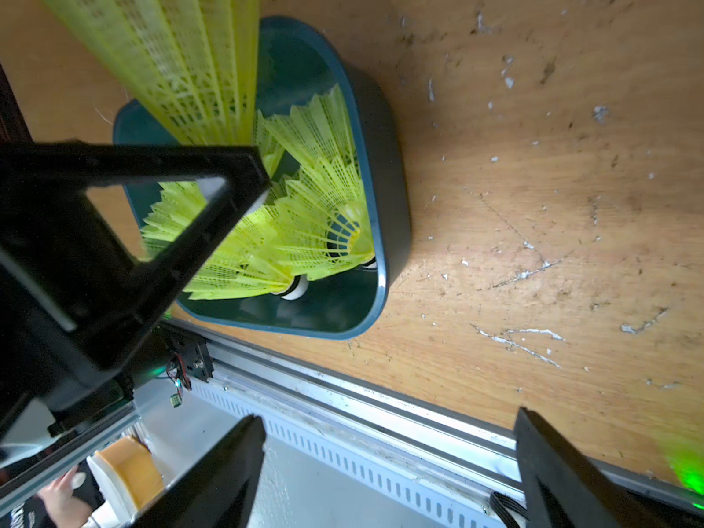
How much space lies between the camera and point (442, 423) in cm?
24.3

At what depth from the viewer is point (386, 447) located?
0.290 meters

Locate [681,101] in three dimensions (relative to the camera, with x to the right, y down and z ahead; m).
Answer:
(0.143, -0.066, 0.114)

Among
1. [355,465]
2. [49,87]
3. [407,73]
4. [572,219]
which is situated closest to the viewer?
[572,219]

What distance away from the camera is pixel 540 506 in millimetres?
78

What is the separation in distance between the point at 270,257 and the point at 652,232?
211 mm

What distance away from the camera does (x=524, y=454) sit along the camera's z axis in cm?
8.6

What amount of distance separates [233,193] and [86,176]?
3.8 cm

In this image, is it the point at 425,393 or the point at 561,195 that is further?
the point at 425,393

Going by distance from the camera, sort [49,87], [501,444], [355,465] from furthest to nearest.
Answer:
[49,87] → [355,465] → [501,444]

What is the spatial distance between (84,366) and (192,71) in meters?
0.086

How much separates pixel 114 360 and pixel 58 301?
0.019 meters

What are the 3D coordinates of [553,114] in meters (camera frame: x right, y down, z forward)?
(0.103, -0.071, 0.140)

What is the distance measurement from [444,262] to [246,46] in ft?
0.504

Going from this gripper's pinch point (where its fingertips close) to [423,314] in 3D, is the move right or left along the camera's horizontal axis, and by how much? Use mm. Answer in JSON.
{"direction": "right", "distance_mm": 46}

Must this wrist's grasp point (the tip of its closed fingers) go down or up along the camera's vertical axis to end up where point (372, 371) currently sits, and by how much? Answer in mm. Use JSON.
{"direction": "down", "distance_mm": 42}

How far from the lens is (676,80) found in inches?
4.45

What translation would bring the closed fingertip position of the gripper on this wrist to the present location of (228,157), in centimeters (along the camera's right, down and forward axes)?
(-5.2, -8.5, 1.3)

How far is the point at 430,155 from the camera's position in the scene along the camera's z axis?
18.2 cm

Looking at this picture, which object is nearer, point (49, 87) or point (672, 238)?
point (672, 238)

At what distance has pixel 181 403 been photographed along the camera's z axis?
1.782 ft

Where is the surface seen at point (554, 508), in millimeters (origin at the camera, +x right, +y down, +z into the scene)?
(56, 63, 77)

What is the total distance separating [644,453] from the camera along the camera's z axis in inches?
6.46

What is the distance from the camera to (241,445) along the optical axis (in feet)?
0.284

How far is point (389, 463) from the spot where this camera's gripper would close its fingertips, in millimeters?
241

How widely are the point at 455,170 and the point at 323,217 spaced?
87mm

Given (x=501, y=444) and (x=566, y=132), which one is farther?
(x=501, y=444)
